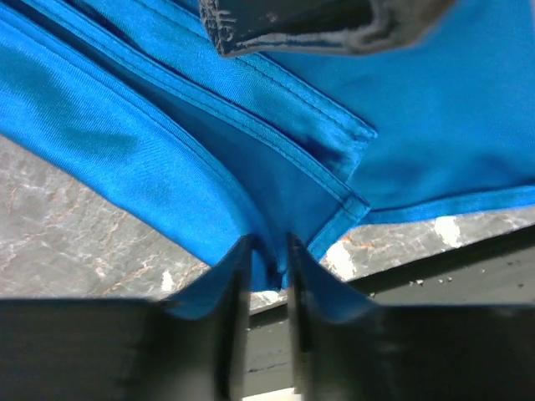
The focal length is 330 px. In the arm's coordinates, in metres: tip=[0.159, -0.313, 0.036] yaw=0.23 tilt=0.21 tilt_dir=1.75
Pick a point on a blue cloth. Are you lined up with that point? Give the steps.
Blue cloth: at (218, 149)
Spot straight below the gripper: (268, 235)
Gap right in the image ~ -0.021 m
Gap up in the image ~ 0.038 m
Image right, in the arm's axes = (cos(yaw), sin(yaw)) = (cos(0.23), sin(0.23)) = (0.974, 0.228)
Image up, in the arm's axes = (-sin(yaw), cos(yaw)) = (-0.228, 0.974)
Move = gap right * image right + gap up * image up = -0.021 * (0.974, 0.228) + 0.038 * (-0.228, 0.974) = (-0.029, 0.032) m
Goal = tip + move = (0.159, -0.313) + (-0.029, 0.032) = (0.130, -0.281) m
Distance to move = sqrt((-0.029)**2 + 0.032**2) = 0.043 m
Lined up (within 0.02 m)? 0.043 >= 0.02, so no
